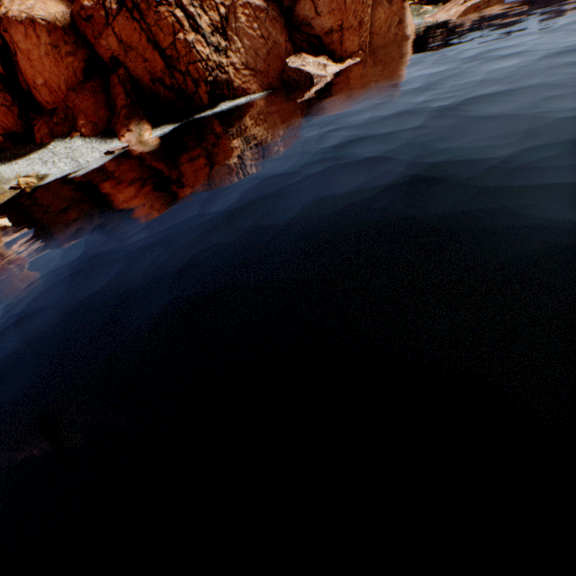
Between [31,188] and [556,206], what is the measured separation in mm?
42597

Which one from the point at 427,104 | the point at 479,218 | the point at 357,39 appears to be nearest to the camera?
the point at 479,218

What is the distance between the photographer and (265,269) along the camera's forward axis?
416 inches

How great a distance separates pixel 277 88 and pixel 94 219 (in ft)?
104

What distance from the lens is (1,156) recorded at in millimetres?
39219

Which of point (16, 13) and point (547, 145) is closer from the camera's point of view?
point (547, 145)

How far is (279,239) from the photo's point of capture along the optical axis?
464 inches

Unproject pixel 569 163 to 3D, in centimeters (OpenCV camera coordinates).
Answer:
(1054, -467, 1079)

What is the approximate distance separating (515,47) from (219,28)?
32.9 meters

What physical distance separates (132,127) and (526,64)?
39.4 metres

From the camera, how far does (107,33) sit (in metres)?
34.6

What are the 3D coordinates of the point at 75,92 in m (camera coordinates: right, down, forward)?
(-27.69, -25.47, 37.47)

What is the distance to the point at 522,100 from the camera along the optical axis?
16109mm

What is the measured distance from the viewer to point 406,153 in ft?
48.3

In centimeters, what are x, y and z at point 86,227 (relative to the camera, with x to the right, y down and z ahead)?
(-1269, -383, 1817)

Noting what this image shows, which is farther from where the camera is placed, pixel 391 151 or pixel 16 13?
pixel 16 13

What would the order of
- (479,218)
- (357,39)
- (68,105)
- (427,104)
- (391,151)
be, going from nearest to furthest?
(479,218) < (391,151) < (427,104) < (68,105) < (357,39)

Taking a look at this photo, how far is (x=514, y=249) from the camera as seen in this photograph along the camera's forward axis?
8.38 meters

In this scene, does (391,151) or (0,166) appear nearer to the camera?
(391,151)

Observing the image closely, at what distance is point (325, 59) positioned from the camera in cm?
3853

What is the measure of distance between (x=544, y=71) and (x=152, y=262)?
2664 cm

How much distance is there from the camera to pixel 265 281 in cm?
1009

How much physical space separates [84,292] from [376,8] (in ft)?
175
